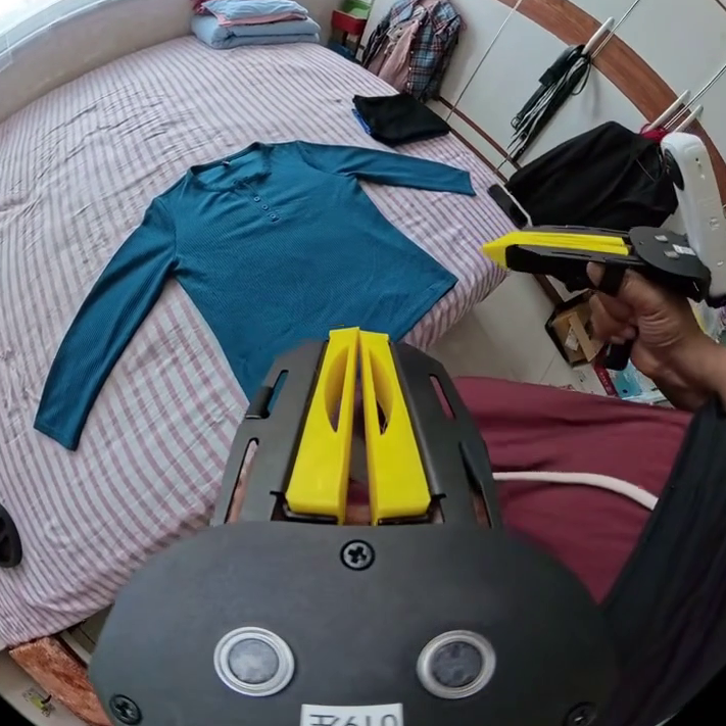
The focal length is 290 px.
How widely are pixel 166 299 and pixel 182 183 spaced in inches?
12.98

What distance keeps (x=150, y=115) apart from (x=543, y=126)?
1.766 m

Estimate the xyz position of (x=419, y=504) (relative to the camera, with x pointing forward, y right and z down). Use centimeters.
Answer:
(6.6, 1.4, 3.5)

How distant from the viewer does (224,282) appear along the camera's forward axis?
1.746 feet

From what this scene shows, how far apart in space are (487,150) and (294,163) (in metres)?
1.361

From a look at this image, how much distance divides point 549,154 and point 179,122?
63.36 inches

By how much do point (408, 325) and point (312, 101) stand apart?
2.938ft

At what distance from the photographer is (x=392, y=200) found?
71.7 centimetres

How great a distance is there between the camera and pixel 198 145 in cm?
58.3

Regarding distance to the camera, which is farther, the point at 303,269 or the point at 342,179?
the point at 342,179

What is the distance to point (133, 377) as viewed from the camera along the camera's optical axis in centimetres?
45.0

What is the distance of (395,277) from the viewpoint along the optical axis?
649 millimetres

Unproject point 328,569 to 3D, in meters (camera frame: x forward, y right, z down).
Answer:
(0.048, -0.006, 0.040)

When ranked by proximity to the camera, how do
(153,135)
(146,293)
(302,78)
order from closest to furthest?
1. (146,293)
2. (153,135)
3. (302,78)

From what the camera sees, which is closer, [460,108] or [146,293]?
[146,293]

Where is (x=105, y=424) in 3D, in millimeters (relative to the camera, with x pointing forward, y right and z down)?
(409, -486, 133)

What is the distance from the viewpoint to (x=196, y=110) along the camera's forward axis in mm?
600

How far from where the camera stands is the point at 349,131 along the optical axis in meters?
0.754

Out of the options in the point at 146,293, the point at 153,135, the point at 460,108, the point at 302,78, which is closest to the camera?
the point at 146,293

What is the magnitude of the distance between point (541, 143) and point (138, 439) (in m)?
1.994

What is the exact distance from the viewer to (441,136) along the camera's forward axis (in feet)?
2.820

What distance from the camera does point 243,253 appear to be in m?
0.558

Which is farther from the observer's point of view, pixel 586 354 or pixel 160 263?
pixel 586 354
